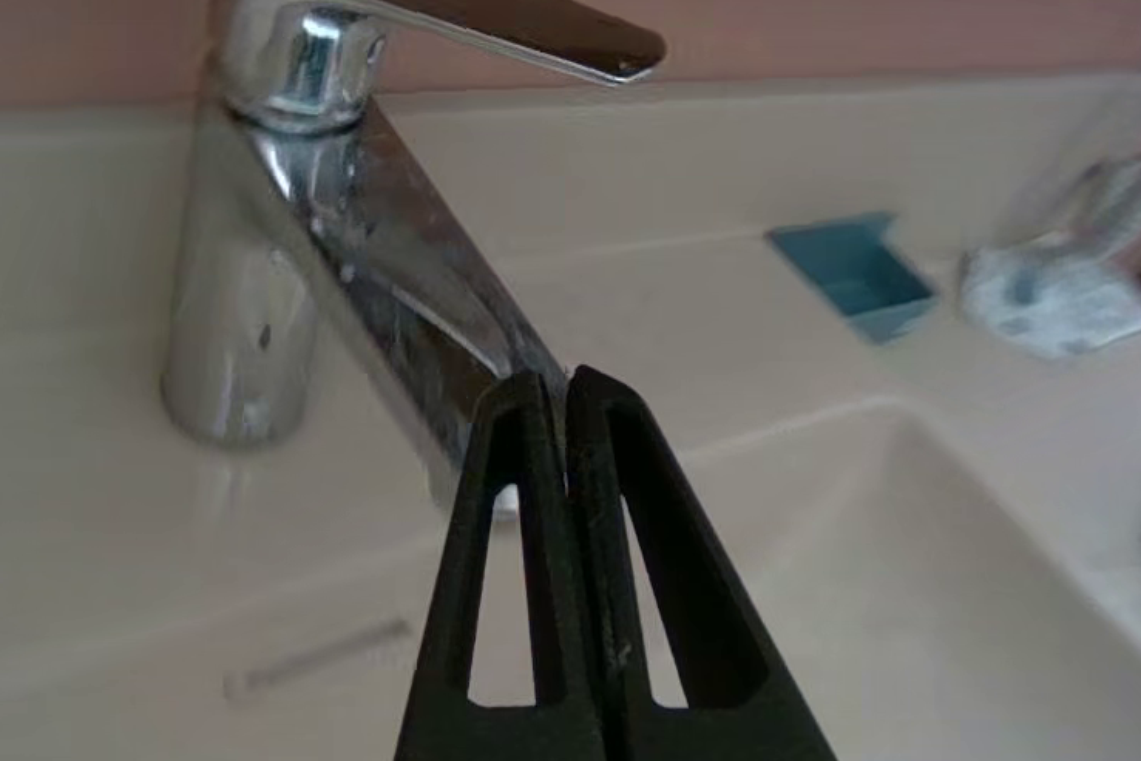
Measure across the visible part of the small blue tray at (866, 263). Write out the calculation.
Physical size ~ 7.3 cm
Opposite edges: (826, 223), (920, 317)
Size in the image = sqrt((920 - 826)**2 + (317 - 223)**2) = 133 px
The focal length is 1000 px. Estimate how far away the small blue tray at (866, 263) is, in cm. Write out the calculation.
Distance from the camera = focal length * physical size / size in the image = 1000 * 7.3 / 133 = 54.9 cm
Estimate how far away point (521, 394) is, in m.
0.128
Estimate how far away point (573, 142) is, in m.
0.422
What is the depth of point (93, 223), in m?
0.336
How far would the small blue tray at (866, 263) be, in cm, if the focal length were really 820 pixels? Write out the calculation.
Distance from the camera = focal length * physical size / size in the image = 820 * 7.3 / 133 = 45.0 cm
